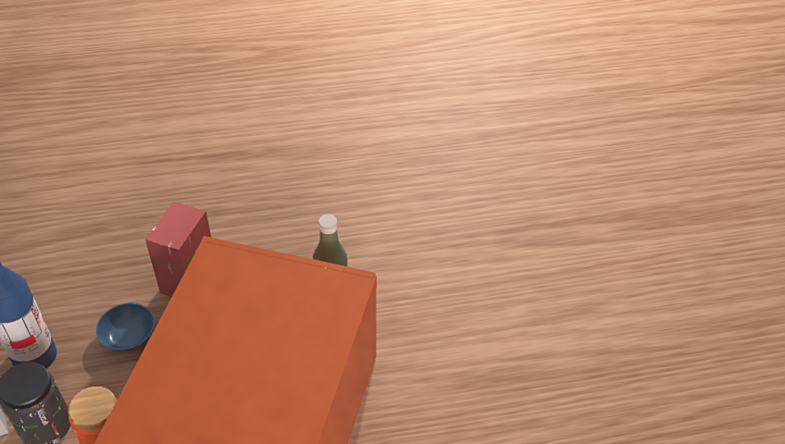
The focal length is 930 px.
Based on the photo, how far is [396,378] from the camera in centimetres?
160.2

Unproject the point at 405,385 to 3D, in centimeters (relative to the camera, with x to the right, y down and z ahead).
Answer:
(2.3, 28.1, 159.3)

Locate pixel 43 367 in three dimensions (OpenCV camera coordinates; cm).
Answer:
(-54.8, 22.8, 145.0)

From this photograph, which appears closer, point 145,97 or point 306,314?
point 306,314

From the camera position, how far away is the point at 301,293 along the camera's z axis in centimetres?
143.5

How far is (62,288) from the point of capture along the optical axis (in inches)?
67.80

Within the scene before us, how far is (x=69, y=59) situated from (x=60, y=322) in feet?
2.521

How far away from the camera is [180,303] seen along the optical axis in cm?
141.8

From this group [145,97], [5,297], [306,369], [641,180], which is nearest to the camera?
[306,369]

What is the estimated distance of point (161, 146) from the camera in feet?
6.492

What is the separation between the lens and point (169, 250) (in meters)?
1.597

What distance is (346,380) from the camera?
1386 millimetres

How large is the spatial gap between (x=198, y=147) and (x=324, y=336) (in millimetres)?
750

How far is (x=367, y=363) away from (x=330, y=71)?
33.34 inches

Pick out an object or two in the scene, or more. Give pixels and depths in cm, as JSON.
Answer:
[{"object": "jar", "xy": [34, 403], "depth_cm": 141.7}]

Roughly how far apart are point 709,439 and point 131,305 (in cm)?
102.5

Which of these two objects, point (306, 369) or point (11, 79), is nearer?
point (306, 369)

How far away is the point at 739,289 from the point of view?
5.722ft
